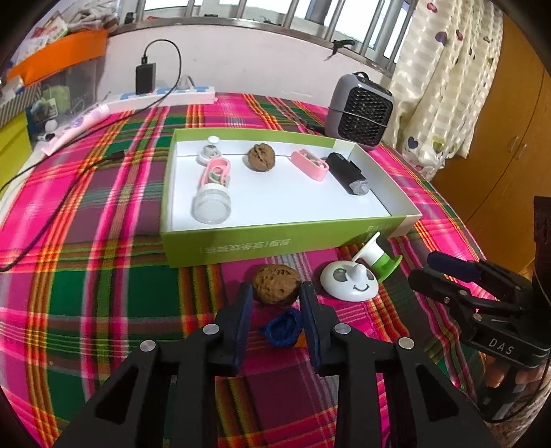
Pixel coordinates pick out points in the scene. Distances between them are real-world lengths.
Determine the distance from the spot at (136, 319) to the spot at (207, 266). Roughly is fine. 6 cm
i need the depth for the spot at (397, 286)
Roughly is fine. 17 cm
Compared with the spot at (207, 266), is the spot at (208, 238) closer to the camera? Reply YES or NO. YES
Depth difference? the spot at (353, 172) vs. the spot at (254, 217). Roughly is fine. 6 cm
